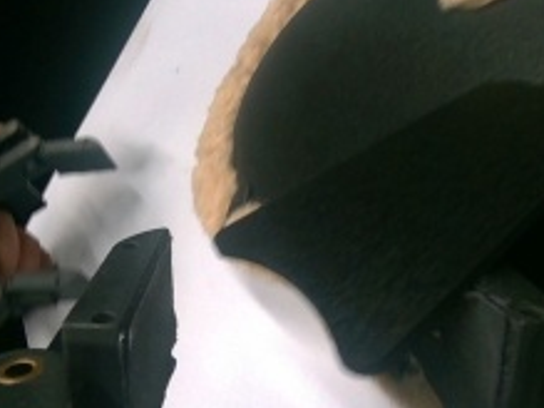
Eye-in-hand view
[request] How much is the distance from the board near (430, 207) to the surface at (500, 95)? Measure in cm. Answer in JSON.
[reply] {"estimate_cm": 3.9}
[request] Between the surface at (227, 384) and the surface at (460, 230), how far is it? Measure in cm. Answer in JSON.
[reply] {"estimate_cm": 12.5}
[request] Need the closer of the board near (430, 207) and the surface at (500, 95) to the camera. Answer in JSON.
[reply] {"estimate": "board near (430, 207)"}
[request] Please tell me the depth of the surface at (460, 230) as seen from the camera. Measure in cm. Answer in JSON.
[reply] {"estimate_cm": 8.9}
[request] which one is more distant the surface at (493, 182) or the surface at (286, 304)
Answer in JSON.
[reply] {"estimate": "surface at (286, 304)"}
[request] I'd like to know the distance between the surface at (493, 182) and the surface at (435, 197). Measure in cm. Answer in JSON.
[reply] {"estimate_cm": 1.0}
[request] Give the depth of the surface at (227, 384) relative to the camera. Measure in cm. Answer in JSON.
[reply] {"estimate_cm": 18.8}
